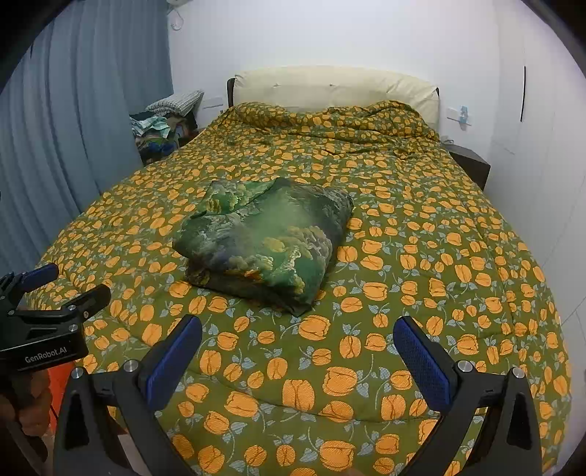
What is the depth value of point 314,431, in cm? Point 314,431 sits about 23.2 cm away.
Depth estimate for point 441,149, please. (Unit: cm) Roughly 110.2 cm.
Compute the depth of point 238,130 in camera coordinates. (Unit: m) 1.391 m, roughly.
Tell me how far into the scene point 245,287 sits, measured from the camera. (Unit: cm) The camera is 37.7 cm from point 245,287.
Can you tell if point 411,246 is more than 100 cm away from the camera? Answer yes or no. no
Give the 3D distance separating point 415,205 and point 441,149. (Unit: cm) Around 87.7 cm.
